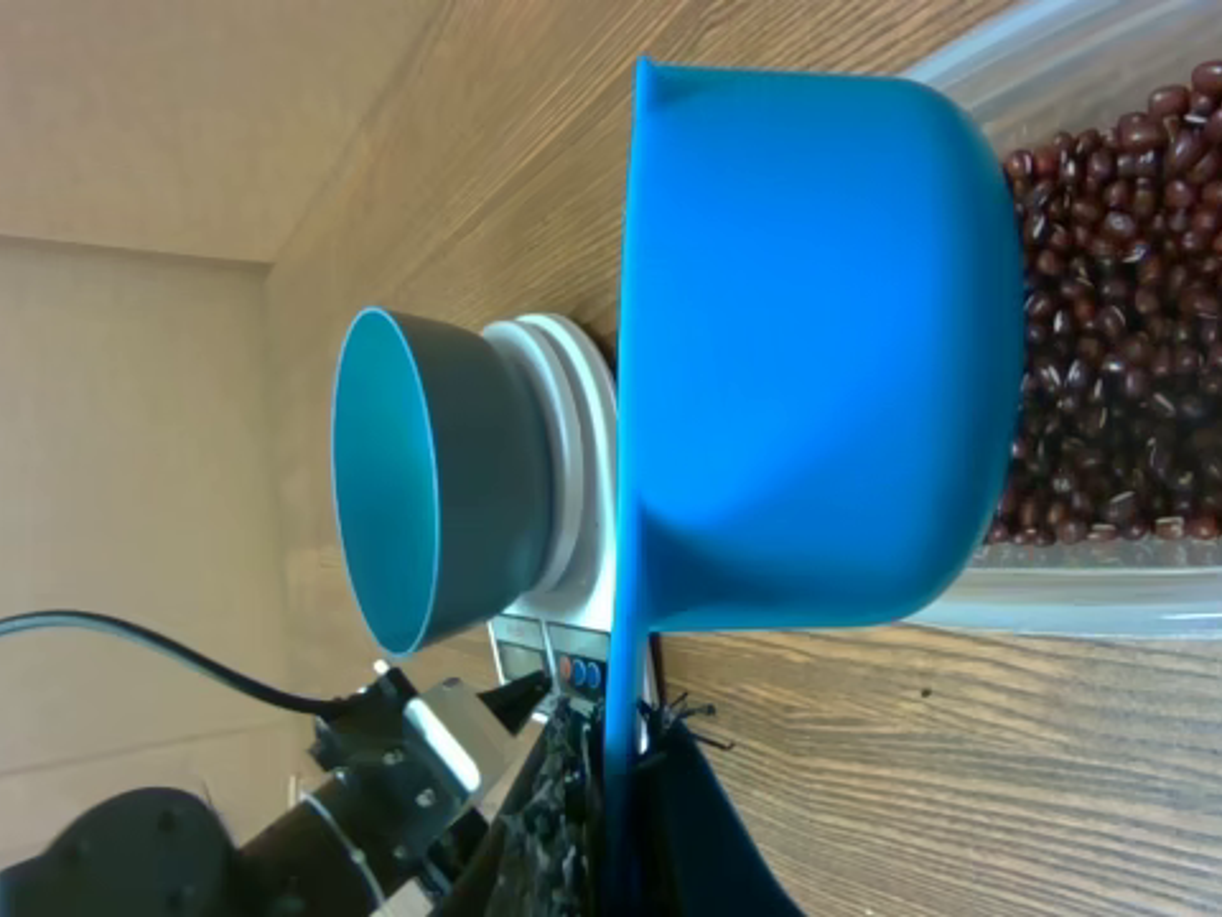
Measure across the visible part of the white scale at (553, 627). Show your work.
Physical size ≈ 19.0 cm
Edges: (549, 316), (556, 683)
Size in pixels = √((556 − 549)² + (683 − 316)²) = 367 px
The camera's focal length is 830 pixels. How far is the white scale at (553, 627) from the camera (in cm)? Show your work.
Depth = focal length × physical size / size in pixels = 830 × 19.0 / 367 = 43.0 cm
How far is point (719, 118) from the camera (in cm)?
9.8
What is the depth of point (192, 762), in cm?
105.1
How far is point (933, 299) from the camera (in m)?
0.09
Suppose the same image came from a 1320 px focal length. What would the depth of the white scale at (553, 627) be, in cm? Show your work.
Depth = focal length × physical size / size in pixels = 1320 × 19.0 / 367 = 68.3 cm
